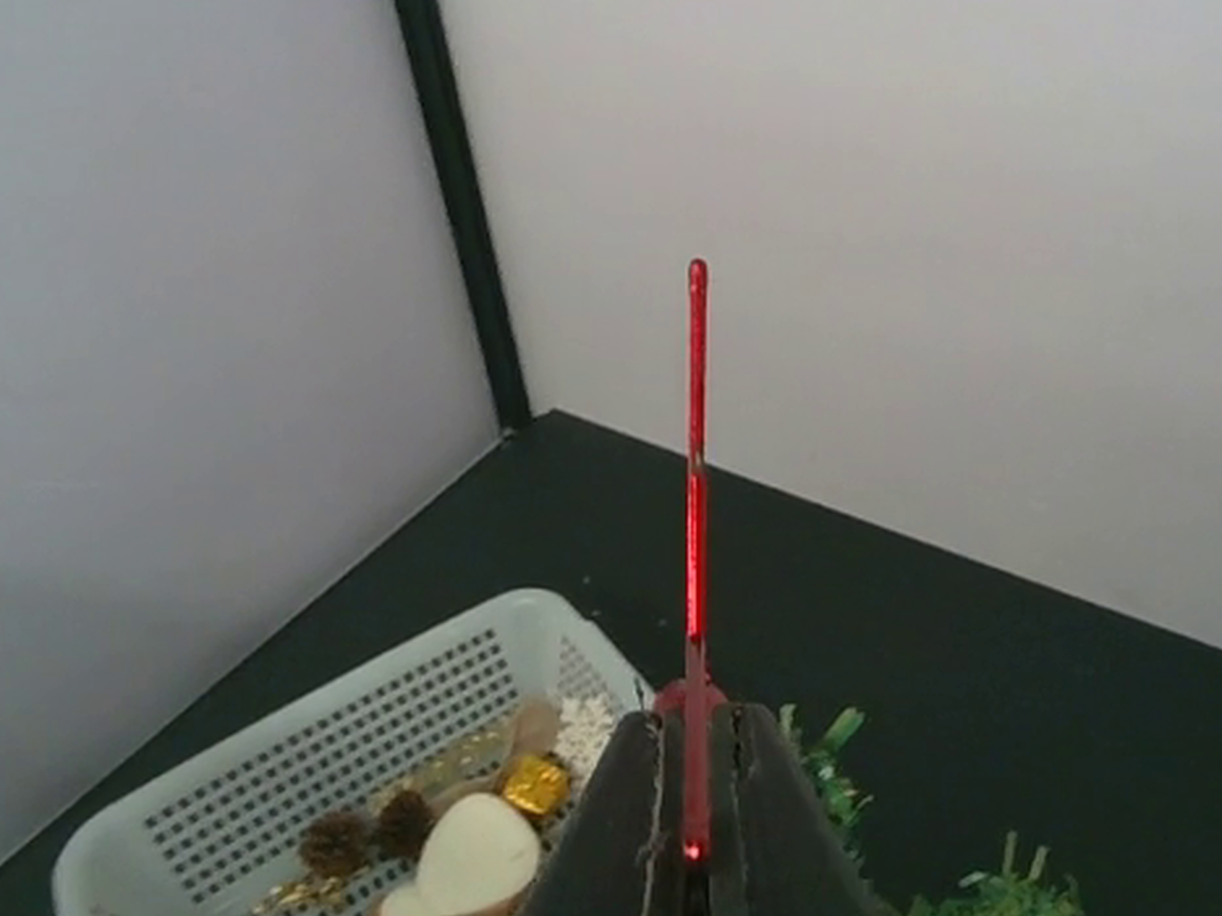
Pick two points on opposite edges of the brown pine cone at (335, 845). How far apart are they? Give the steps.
True span ≈ 4.5 cm
Edges: (299, 845), (367, 845)
Apparent span = 367 − 299 = 68 px
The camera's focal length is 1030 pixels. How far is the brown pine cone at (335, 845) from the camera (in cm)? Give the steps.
Distance = focal length × true span / apparent span = 1030 × 4.5 / 68 = 68.2 cm
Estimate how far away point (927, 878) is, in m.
0.647
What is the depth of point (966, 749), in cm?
71.5
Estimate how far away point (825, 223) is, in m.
0.752
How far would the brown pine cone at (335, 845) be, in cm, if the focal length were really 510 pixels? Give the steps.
Distance = focal length × true span / apparent span = 510 × 4.5 / 68 = 33.8 cm
